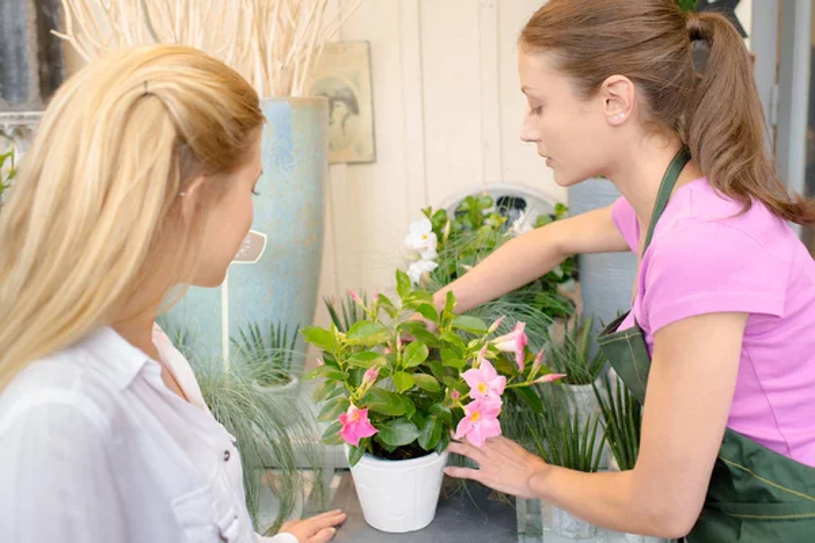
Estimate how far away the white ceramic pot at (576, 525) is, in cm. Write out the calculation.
Endpoints: (551, 510), (596, 533)
Physical span ~ 8.2 cm
Span in pixels = sqrt((596 - 551)**2 + (533 - 510)**2) = 51 px
Focal length ~ 840 px
Depth = focal length * physical span / span in pixels = 840 * 8.2 / 51 = 135.1 cm
